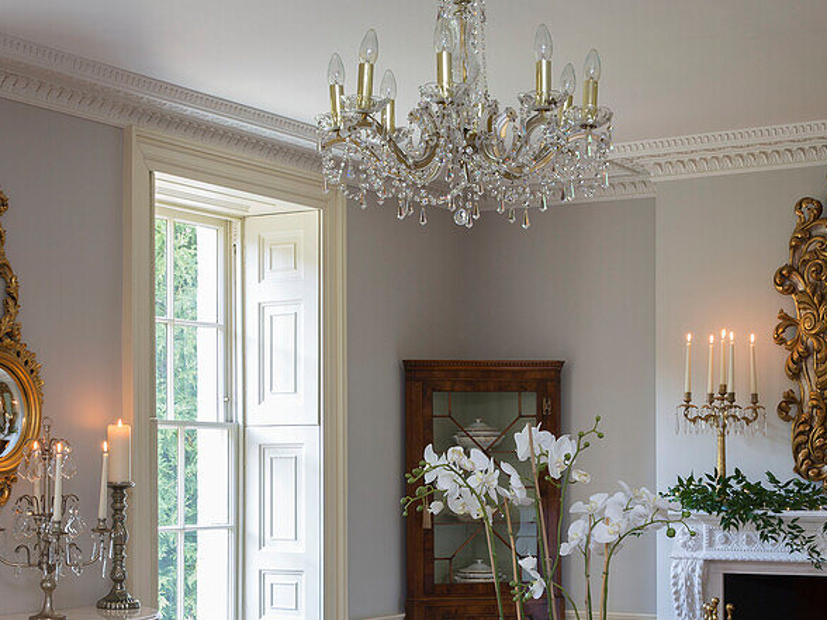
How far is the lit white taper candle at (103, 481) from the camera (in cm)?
524.2
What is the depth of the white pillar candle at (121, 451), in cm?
536.7
